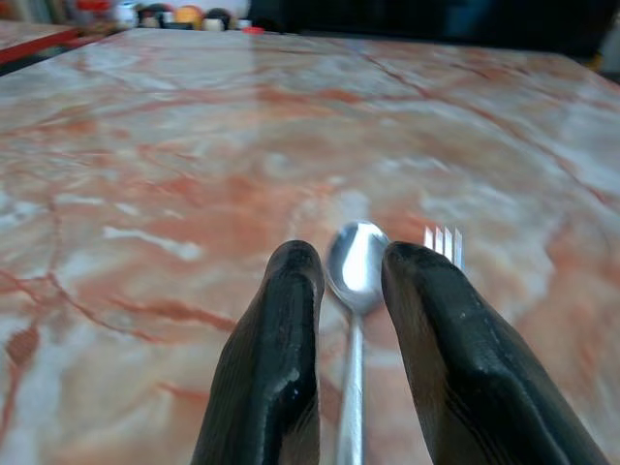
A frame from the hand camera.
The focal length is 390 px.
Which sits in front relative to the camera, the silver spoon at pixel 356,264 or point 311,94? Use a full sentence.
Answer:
Measured from the camera, the closer of the silver spoon at pixel 356,264 and point 311,94 is the silver spoon at pixel 356,264.
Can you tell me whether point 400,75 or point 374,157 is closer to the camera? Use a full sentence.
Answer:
For point 400,75 versus point 374,157, closer to the camera is point 374,157.
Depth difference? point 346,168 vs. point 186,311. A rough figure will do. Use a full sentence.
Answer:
The camera's distance to point 346,168 is greater than its distance to point 186,311 by 129 mm.
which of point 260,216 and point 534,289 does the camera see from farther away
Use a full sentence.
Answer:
Comparing point 260,216 with point 534,289, the object at greater depth is point 260,216.
